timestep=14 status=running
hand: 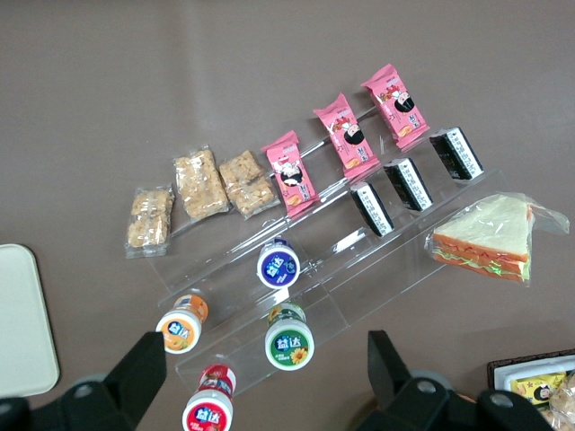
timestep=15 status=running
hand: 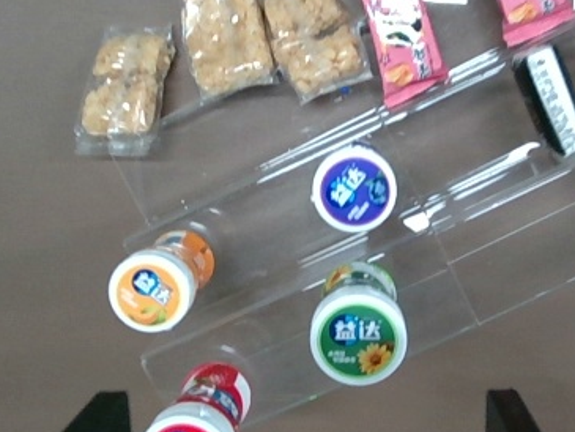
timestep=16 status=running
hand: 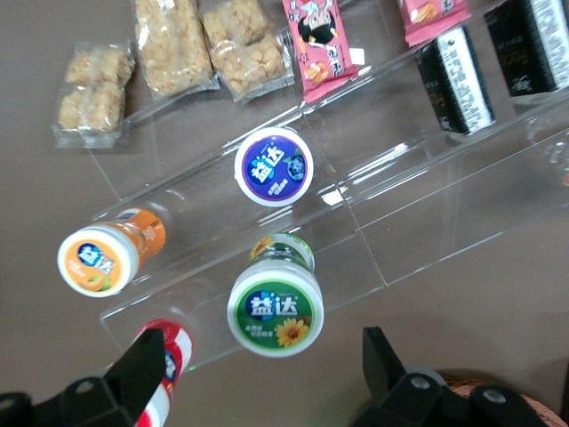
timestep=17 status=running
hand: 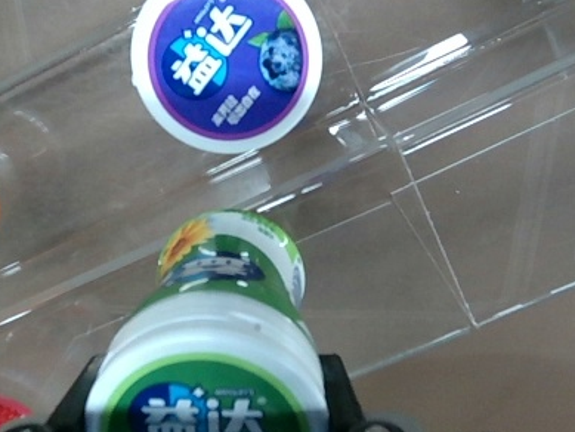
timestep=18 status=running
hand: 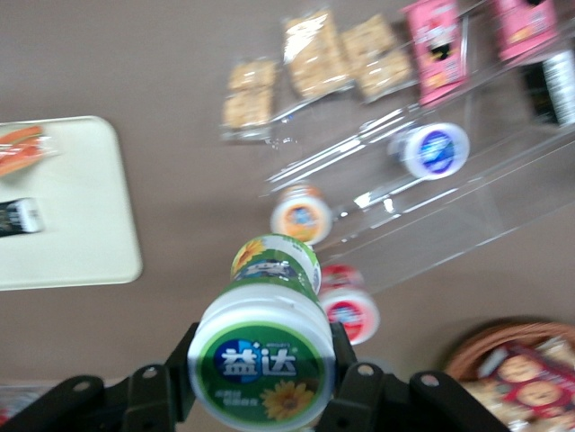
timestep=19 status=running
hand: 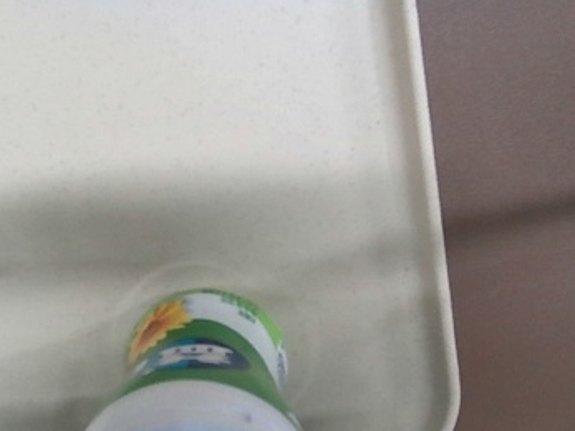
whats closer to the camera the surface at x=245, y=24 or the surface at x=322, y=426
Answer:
Should be the surface at x=245, y=24.
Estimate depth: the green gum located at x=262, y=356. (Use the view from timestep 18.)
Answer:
About 11.9 centimetres from the camera.
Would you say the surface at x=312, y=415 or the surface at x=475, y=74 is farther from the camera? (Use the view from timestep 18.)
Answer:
That's the surface at x=475, y=74.
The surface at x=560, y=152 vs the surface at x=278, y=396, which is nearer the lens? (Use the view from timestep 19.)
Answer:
The nearer one is the surface at x=278, y=396.
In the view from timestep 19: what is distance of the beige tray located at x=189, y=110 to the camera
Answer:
Estimated at 18.4 centimetres.
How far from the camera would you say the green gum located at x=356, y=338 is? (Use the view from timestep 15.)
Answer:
I'd say 34.3 centimetres.
